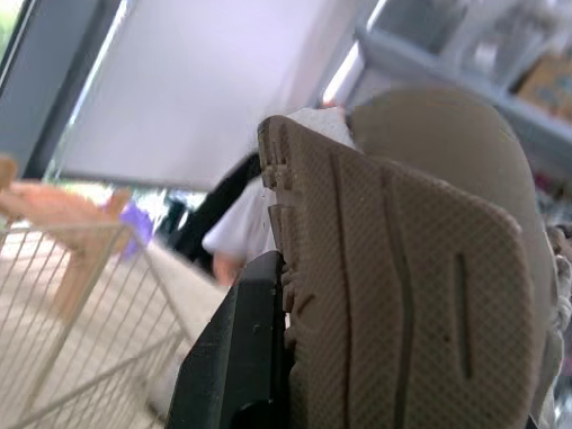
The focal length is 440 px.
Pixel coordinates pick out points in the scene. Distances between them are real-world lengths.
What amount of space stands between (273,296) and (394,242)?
2.4 cm

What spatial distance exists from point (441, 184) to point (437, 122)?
0.015 metres

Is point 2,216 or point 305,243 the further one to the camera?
point 2,216

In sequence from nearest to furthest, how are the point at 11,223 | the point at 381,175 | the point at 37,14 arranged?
1. the point at 381,175
2. the point at 11,223
3. the point at 37,14

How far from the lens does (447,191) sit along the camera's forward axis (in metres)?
0.058

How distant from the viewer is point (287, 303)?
0.070 m

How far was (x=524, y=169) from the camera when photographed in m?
0.071

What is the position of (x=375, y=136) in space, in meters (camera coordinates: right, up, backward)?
(0.014, 0.012, -0.070)

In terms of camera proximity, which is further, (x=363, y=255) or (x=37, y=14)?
(x=37, y=14)

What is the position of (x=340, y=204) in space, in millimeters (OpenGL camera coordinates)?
(8, 1, -62)

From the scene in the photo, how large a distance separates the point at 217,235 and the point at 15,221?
1.921 feet

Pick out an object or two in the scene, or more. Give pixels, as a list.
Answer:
- ribbed sole [418, 300]

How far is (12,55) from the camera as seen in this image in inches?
36.61

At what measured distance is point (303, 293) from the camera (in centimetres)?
6.2

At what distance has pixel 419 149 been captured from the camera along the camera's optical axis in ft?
0.218

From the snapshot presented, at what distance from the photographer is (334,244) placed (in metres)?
0.062

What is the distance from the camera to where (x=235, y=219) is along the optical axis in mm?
1095
